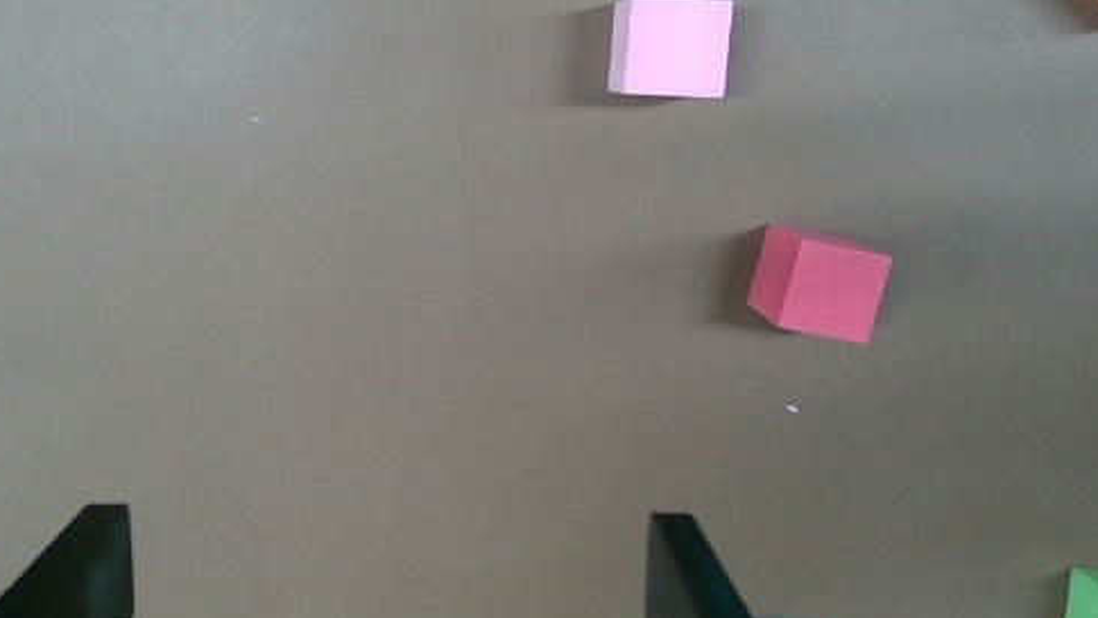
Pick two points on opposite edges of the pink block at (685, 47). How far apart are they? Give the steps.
True size ≈ 7.0 cm
Edges: (613, 45), (728, 49)
Apparent size = √((728 − 613)² + (49 − 45)²) = 115 px
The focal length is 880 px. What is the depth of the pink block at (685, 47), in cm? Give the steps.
Depth = focal length × true size ÷ apparent size = 880 × 7.0 ÷ 115 = 53.6 cm
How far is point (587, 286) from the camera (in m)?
0.623
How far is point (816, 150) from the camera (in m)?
0.604
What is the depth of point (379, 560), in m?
0.663
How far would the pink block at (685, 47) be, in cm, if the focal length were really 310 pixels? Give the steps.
Depth = focal length × true size ÷ apparent size = 310 × 7.0 ÷ 115 = 18.9 cm
